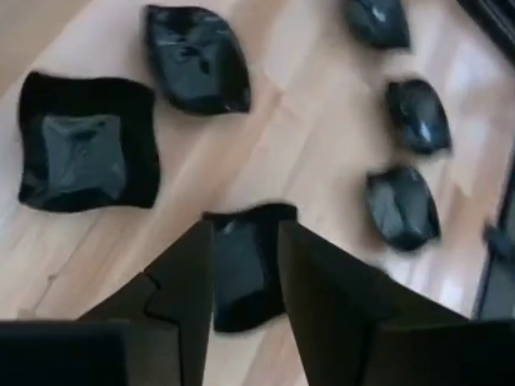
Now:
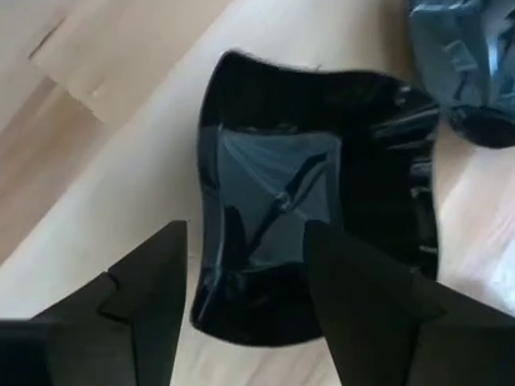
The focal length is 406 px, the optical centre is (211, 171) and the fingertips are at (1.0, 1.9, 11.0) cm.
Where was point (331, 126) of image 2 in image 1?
[111, 109]
